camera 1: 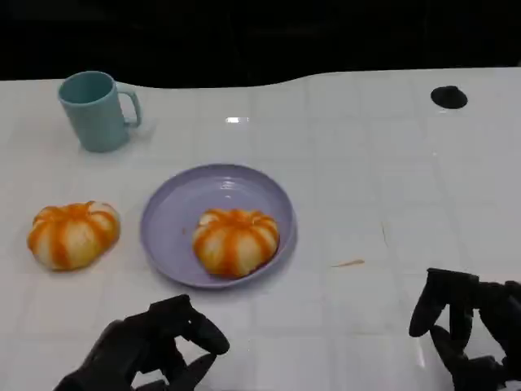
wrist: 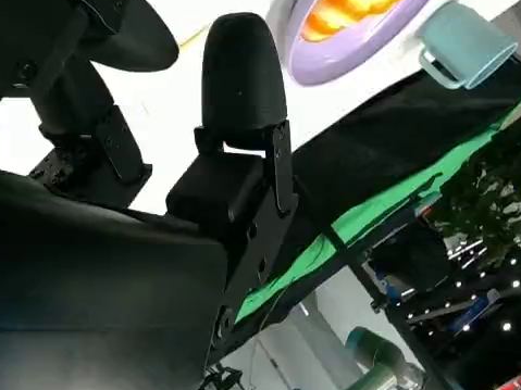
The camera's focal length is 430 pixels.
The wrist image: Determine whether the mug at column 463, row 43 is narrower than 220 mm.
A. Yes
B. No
A. Yes
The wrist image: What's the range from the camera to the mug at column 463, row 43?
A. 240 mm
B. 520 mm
B. 520 mm
